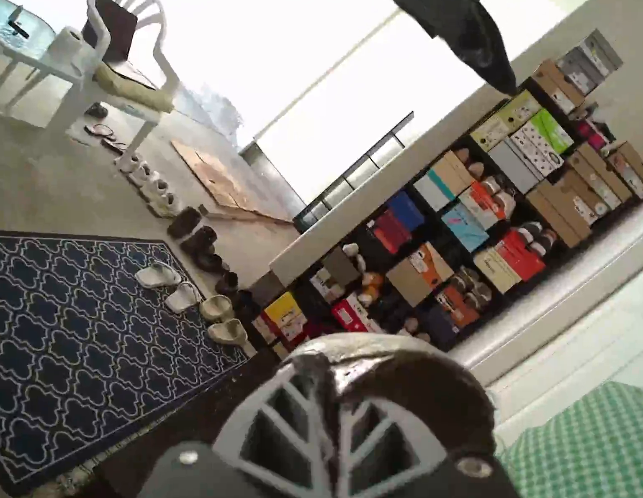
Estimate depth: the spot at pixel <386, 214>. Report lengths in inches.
~74.6 in.

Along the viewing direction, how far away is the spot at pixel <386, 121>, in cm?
~455.2 cm.

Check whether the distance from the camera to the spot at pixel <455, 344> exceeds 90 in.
No.

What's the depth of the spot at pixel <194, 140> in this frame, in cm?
~387.0 cm.

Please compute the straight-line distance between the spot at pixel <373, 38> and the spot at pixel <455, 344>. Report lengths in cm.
~398.6 cm.

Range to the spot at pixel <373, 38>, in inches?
~180.6 in.

